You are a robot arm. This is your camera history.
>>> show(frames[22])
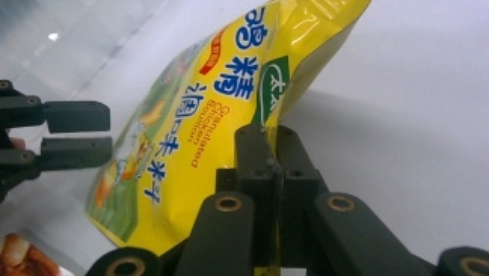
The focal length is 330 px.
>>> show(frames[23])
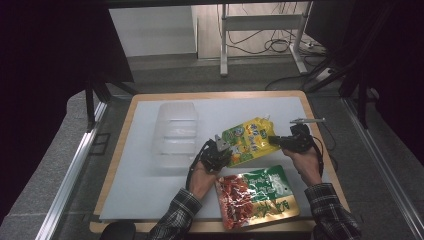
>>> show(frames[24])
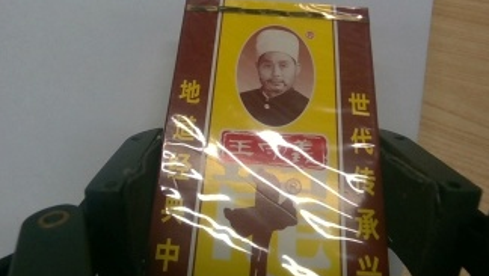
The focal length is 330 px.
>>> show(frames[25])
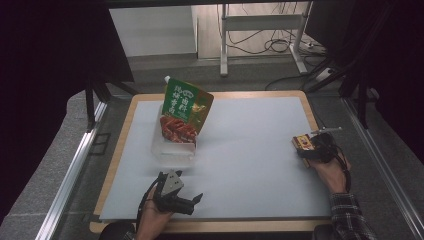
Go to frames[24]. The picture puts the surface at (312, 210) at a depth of 78 mm.
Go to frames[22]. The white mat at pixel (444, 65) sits 191 mm from the camera.
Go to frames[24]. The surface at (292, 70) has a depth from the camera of 89 mm.
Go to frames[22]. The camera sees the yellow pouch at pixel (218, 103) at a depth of 132 mm.
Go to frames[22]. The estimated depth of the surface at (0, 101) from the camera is 198 mm.
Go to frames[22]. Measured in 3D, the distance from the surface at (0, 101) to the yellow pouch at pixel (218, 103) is 156 mm.
